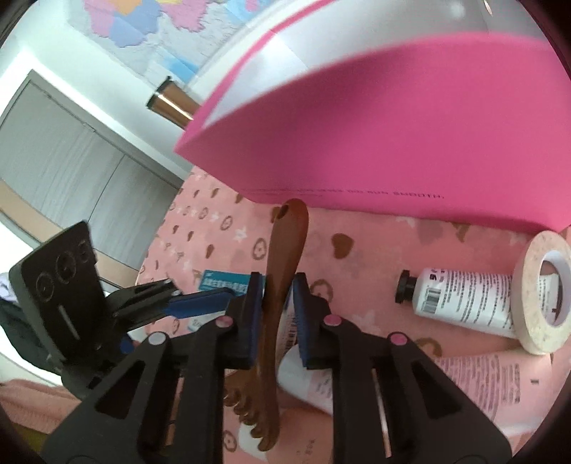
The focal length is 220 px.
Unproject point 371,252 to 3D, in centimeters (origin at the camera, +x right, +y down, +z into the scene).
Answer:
(6.0, 1.8, 12.9)

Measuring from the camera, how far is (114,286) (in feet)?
3.662

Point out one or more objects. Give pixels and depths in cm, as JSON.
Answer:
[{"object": "black cap", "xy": [406, 287], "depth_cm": 8.9}, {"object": "brown wooden comb", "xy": [286, 257], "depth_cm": 11.9}]

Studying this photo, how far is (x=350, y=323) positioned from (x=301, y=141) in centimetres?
8.3

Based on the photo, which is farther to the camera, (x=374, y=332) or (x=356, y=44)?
(x=356, y=44)

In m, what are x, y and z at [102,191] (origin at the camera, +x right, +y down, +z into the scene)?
(-1.079, -0.200, 1.034)

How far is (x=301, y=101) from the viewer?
0.072 m

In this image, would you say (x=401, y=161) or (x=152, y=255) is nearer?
(x=401, y=161)

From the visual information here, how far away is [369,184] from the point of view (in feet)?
0.354

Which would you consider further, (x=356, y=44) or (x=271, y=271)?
(x=356, y=44)

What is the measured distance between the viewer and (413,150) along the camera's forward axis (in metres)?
0.069

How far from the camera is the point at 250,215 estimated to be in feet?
0.776

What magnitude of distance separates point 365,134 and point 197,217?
0.301m

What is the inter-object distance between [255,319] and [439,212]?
109 mm

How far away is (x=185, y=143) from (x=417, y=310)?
0.184 m

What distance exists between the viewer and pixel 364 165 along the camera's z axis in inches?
3.69

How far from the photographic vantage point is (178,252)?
319 mm

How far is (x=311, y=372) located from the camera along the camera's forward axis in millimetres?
87
